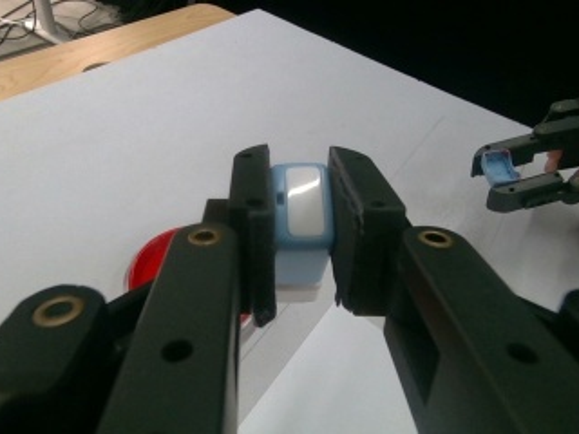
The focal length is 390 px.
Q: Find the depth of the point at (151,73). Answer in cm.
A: 38.8
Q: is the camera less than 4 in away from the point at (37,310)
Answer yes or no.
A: yes
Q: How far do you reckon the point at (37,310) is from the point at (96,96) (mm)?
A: 340
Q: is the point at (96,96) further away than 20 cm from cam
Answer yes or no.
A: yes
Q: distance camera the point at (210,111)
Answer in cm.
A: 36.2
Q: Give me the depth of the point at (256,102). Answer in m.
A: 0.386
